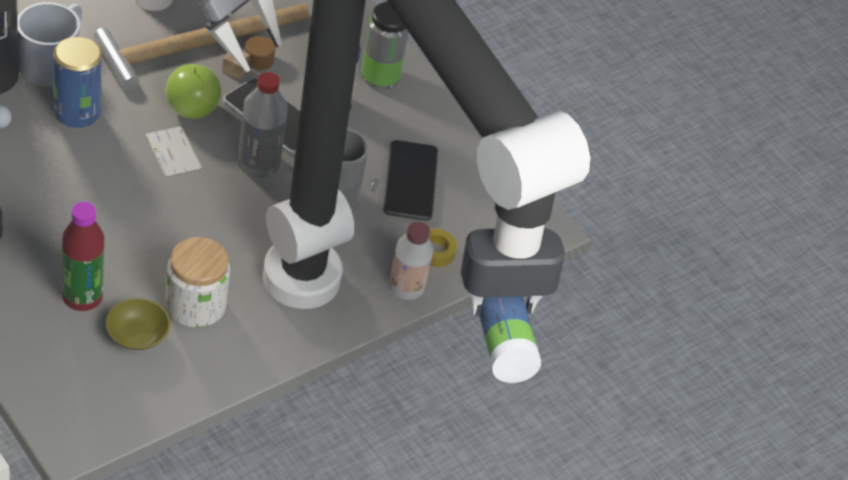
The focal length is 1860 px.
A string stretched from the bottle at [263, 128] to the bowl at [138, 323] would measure 0.33 m.
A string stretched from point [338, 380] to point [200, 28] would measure 0.81 m.
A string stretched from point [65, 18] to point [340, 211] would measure 0.58 m.
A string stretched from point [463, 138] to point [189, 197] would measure 0.42 m.
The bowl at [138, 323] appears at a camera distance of 2.43 m.
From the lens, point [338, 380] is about 3.35 m away.
